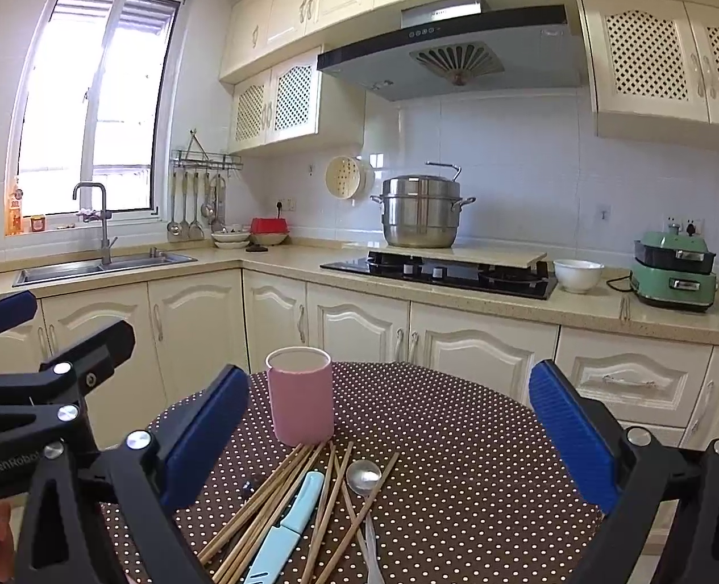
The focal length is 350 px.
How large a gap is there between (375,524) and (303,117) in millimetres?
1533

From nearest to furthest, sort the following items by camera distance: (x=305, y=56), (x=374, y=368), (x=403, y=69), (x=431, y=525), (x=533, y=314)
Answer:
(x=431, y=525)
(x=374, y=368)
(x=533, y=314)
(x=403, y=69)
(x=305, y=56)

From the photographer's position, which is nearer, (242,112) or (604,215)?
(604,215)

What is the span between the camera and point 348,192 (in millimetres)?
1678

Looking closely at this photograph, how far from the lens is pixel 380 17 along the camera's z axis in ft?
3.377

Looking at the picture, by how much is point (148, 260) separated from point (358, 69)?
1.171 metres

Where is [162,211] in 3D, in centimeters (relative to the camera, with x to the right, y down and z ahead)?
(-105.5, -40.6, 162.2)

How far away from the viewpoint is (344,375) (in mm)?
602

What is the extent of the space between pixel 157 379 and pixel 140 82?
1519mm

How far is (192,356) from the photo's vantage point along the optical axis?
1276mm

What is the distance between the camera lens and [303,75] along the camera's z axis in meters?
1.383

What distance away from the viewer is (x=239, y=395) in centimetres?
10.4

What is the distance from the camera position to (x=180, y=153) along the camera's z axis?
158.9 centimetres

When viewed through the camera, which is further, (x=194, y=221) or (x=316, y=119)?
(x=194, y=221)

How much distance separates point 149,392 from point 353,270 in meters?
0.908

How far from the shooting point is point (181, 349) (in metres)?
1.229

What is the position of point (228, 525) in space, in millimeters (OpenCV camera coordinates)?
(-123, 213, 250)

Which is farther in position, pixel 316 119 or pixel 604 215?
pixel 316 119

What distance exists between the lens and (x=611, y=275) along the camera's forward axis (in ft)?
3.347

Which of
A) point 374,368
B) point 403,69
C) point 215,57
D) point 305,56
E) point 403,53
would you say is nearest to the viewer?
point 374,368

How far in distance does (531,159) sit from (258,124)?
4.360ft

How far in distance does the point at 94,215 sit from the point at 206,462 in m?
1.636

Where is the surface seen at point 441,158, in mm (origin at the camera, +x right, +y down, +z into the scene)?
(346, -568, 1387)
